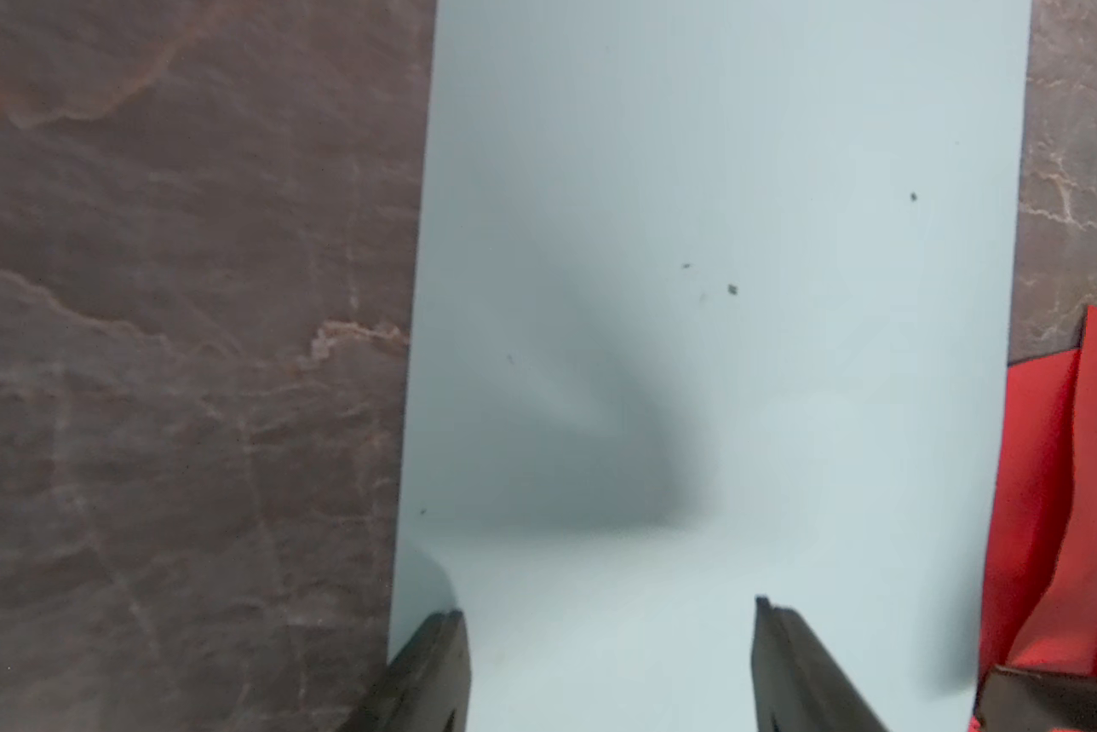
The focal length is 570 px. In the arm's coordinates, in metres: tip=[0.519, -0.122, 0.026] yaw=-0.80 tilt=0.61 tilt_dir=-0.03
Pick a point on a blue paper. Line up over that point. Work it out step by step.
Blue paper: at (720, 141)
Where the gripper would land: (570, 615)
Offset right in the image ≈ 0.032 m
Offset up in the image ≈ 0.083 m
Image right, in the arm's axes = (cos(yaw), sin(yaw)) = (cos(-0.80), sin(-0.80)) = (0.697, -0.717)
Image up, in the arm's axes = (-sin(yaw), cos(yaw)) = (0.717, 0.697)
Move = offset right × image right + offset up × image up = 0.032 × (0.697, -0.717) + 0.083 × (0.717, 0.697) = (0.082, 0.035) m
Target = tip + move = (0.519, -0.122) + (0.082, 0.035) = (0.601, -0.087) m
Distance to move = √(0.082² + 0.035²) = 0.089 m
Lined up already (within 0.02 m)? 0.089 ≥ 0.02, so no
